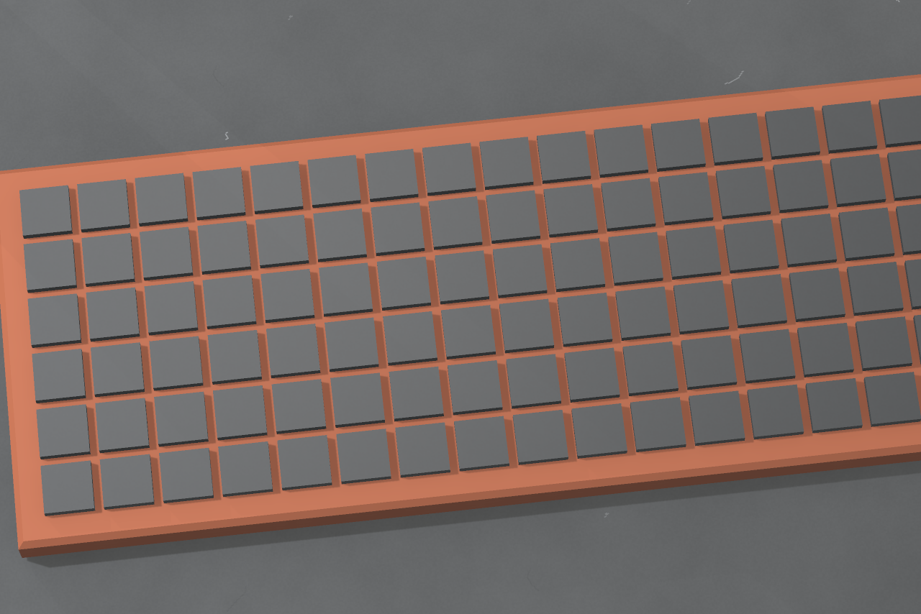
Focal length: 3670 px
How far would I have to move to get from the keyboard at (463, 315) to the spot at (410, 387) in a straight line? Answer: 1.2 inches
distance from camera to the spot at (842, 220)? Answer: 47.2 inches
Along the viewing direction, how far away is the keyboard at (463, 315)? Answer: 46.8 inches
So how far away from us is the spot at (410, 387) in this picture? Answer: 46.5 inches
Can you tell how far the spot at (77, 457) is from the camera? Answer: 46.3 inches
Let me know the depth of the spot at (708, 268). Answer: 47.0 inches
How far off is the spot at (77, 457) from the spot at (708, 268)? Answer: 8.4 inches
So how far is the spot at (840, 185) from the spot at (206, 461)? Answer: 8.9 inches
